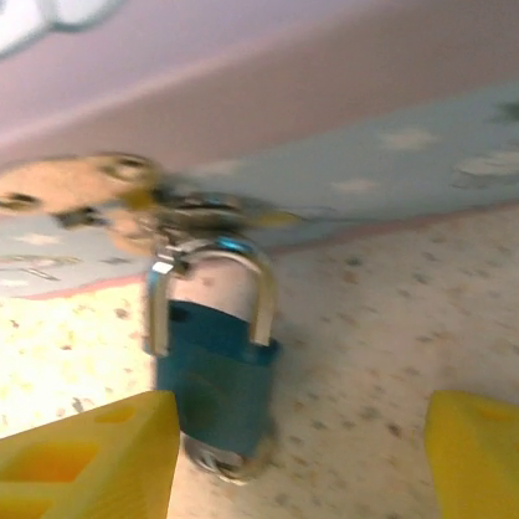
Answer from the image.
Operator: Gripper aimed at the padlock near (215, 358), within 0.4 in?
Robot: no
